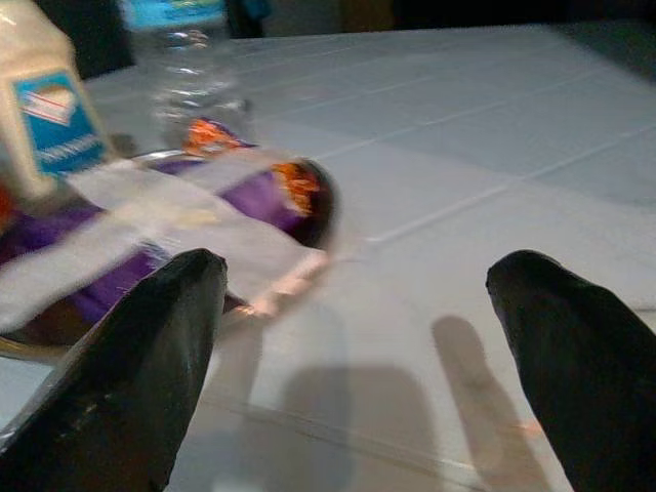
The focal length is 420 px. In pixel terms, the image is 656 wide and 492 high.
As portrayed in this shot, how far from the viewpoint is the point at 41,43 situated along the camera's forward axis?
0.23 metres

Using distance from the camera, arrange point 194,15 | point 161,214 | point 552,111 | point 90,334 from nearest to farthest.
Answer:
point 90,334
point 161,214
point 194,15
point 552,111

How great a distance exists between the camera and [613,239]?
7.58 inches

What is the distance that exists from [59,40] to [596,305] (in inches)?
11.32

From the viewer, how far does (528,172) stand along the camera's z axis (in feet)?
0.82

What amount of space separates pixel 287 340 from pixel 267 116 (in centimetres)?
27.6

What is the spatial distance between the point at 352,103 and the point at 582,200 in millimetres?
235

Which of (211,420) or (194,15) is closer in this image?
(211,420)

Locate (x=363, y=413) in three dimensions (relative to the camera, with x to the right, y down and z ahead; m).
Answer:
(0.011, 0.055, 0.133)

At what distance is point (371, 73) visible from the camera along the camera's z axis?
48.3 centimetres

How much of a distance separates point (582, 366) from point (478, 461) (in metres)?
0.06

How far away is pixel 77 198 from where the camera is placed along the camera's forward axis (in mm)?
207

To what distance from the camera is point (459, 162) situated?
0.889 ft

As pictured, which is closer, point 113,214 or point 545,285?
point 545,285

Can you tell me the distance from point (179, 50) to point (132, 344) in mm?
254

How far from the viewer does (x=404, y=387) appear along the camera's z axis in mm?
138

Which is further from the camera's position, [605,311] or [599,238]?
[599,238]

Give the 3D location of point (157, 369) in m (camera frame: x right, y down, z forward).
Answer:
(-0.027, 0.021, 0.066)

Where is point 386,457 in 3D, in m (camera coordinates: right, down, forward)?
(0.017, 0.064, 0.121)

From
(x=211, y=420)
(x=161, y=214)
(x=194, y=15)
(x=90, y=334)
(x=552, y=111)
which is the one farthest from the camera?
(x=552, y=111)

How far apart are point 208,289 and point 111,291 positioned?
0.09 meters

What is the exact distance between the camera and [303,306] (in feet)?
0.57

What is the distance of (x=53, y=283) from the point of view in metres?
0.16
